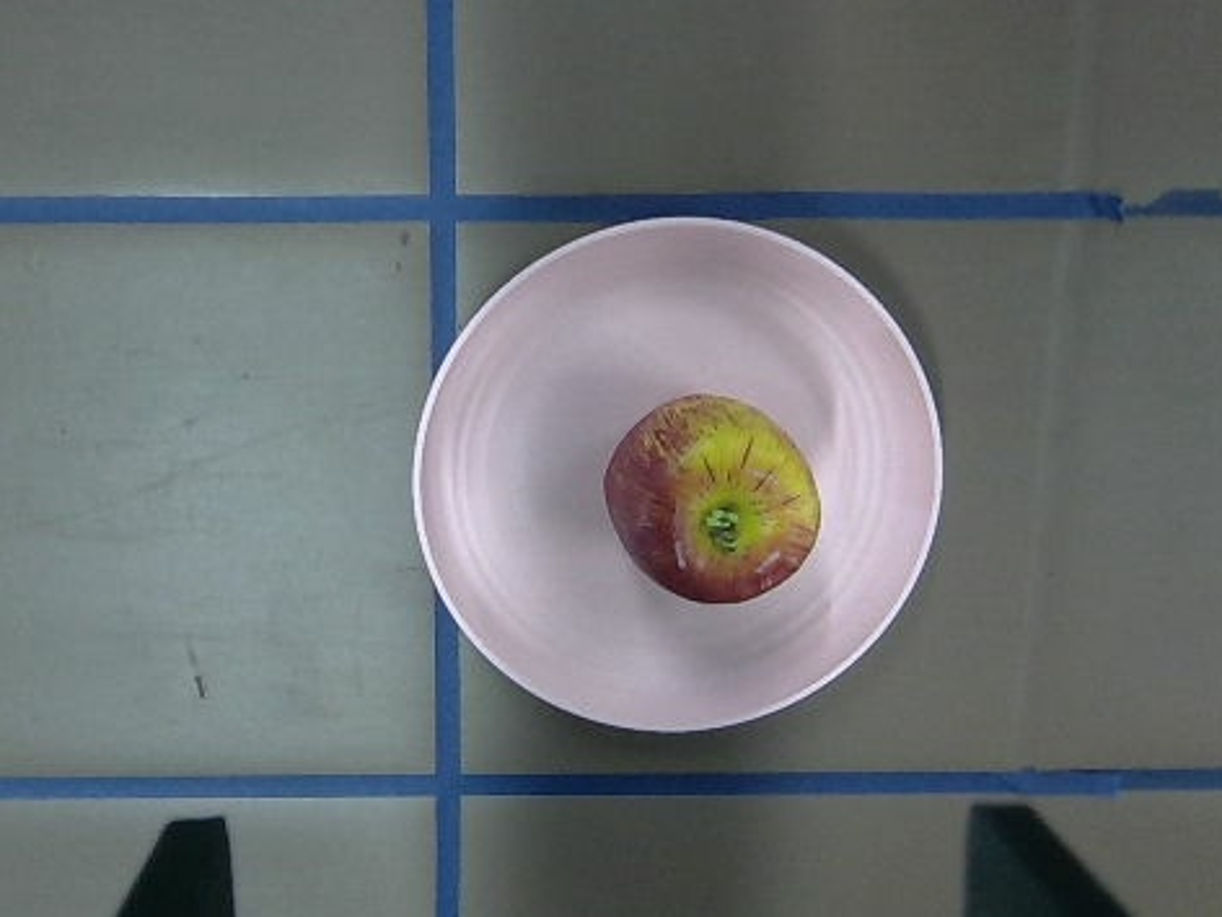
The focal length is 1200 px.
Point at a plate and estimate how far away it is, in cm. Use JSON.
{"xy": [648, 314], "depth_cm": 46.1}
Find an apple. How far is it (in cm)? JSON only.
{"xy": [710, 490], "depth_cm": 40.4}
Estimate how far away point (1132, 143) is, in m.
0.452
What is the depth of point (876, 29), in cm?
44.5
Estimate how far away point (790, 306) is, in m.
0.456
